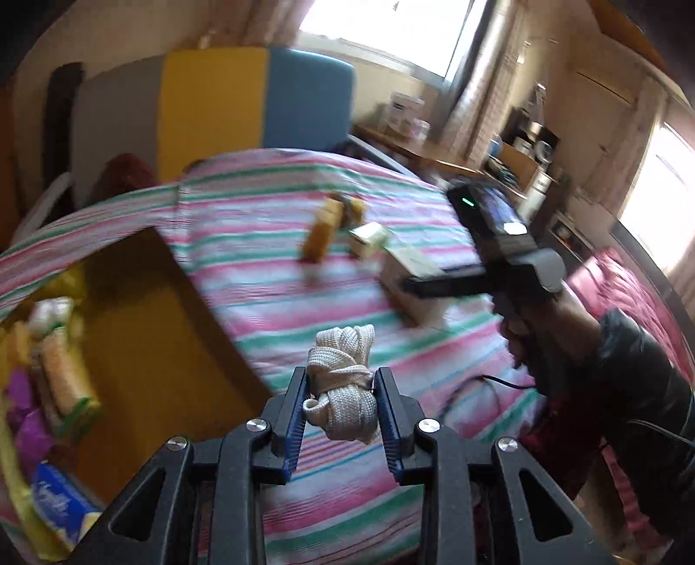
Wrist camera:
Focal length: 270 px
* **the spot at (x=436, y=151) → the yellow-lined box near (x=143, y=313) length:** 1414 mm
* **the spot at (x=284, y=276) → the spot at (x=260, y=320) length:** 75 mm
* **the spot at (x=456, y=142) → the spot at (x=332, y=288) length:** 1612 mm
* **the spot at (x=357, y=524) → the spot at (x=162, y=438) length:** 168 mm
* **nearer to lens (the spot at (x=284, y=276) / the yellow-lined box near (x=143, y=313)):** the yellow-lined box near (x=143, y=313)
* **deeper object, the spot at (x=357, y=524) vs the spot at (x=332, y=288):** the spot at (x=332, y=288)
